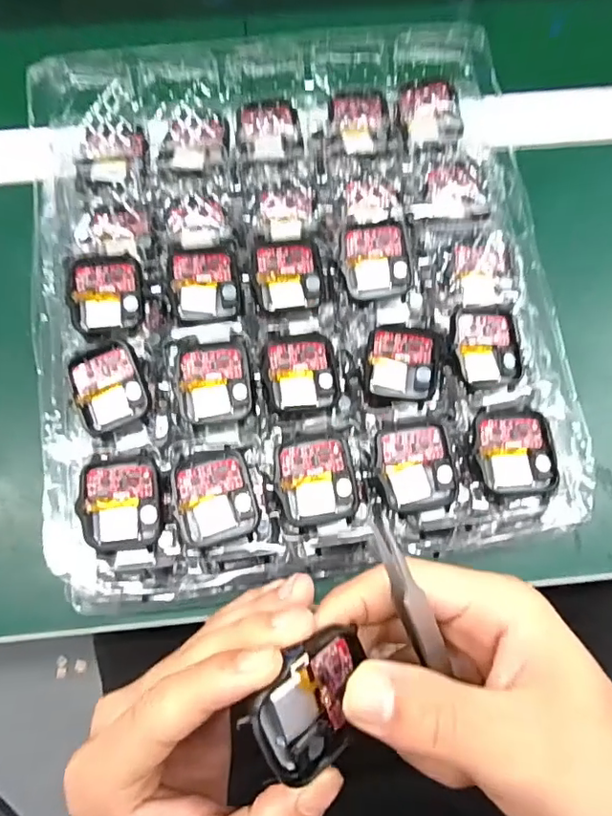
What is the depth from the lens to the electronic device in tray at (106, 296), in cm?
29.3
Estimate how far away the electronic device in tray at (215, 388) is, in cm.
28.1
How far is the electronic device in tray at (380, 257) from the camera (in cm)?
29.7
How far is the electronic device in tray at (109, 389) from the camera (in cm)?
27.6
